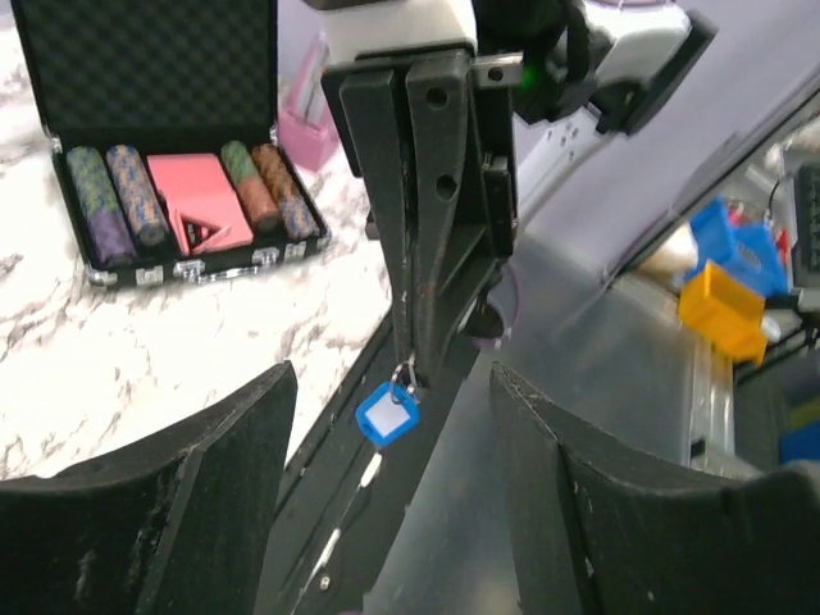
Give the tiny blue key's coordinates in the camera frame, in inches, with axes x right, y forward, z up. Answer: (-0.4, 8.6, -1.7)
